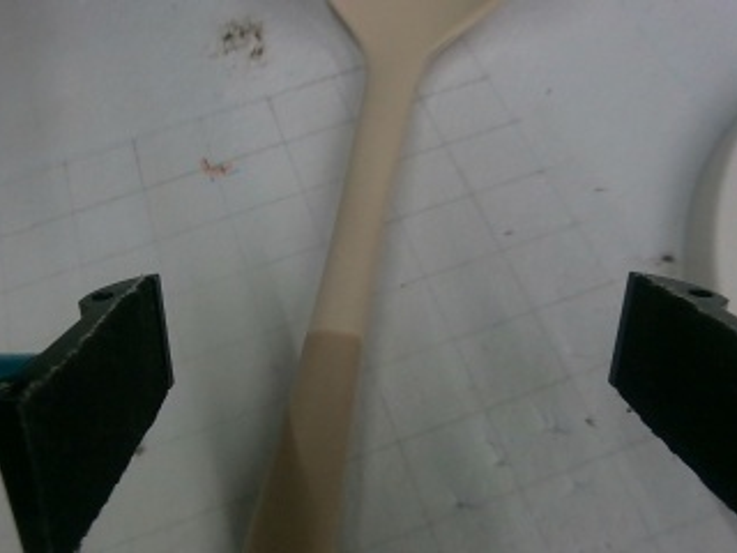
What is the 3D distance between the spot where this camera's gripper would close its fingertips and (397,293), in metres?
0.030

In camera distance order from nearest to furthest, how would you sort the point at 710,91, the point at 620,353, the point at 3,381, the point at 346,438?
1. the point at 3,381
2. the point at 620,353
3. the point at 346,438
4. the point at 710,91

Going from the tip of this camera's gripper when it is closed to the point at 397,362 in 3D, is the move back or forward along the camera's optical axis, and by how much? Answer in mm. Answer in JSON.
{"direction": "forward", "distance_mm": 22}

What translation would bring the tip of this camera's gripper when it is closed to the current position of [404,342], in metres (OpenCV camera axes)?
(0.008, 0.011, 0.025)

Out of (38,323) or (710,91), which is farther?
(710,91)

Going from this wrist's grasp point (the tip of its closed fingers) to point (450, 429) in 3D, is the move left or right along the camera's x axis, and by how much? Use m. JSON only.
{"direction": "right", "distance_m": 0.019}

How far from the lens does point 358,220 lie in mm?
148

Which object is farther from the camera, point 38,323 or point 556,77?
point 556,77

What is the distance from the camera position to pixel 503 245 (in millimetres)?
148

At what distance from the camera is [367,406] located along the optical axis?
131mm

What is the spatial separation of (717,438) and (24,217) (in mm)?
184

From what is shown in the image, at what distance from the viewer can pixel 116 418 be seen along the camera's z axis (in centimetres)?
7.4

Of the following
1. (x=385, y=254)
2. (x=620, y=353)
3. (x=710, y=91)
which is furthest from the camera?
(x=710, y=91)

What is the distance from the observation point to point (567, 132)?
16.2 centimetres

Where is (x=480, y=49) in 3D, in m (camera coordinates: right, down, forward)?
(0.038, -0.078, 0.175)

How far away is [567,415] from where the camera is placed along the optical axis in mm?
130

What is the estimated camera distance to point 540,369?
5.29 inches

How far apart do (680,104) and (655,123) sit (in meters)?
0.012

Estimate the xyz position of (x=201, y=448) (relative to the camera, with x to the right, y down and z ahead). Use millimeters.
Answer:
(-43, 45, 127)

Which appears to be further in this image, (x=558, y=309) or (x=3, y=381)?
(x=558, y=309)

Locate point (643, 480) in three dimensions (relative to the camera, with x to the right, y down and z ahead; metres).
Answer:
(0.066, 0.049, 0.124)

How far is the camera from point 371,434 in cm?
12.8

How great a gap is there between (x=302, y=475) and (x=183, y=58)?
15.2 centimetres

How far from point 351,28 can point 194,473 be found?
0.503 ft

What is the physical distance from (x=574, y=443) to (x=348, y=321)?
64 millimetres

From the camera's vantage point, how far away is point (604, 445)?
12.7cm

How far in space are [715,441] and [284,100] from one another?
14.8cm
